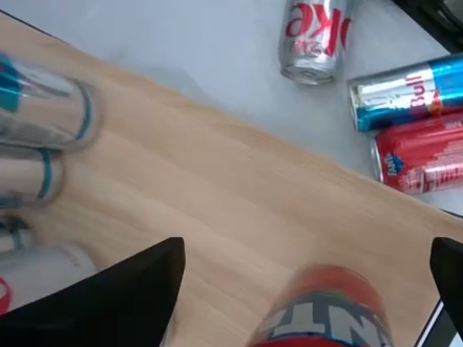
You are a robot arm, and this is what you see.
(1) How far to the left or right of where the gripper is pointing is the red can @ (x=322, y=325), in inches?
Solution: Right 0.3 inches.
(2) In the wrist image, what vertical offset does the red can @ (x=322, y=325) have from the end effector's pointing axis?
A: up 1.1 inches
B: down 1.1 inches
Solution: B: down 1.1 inches
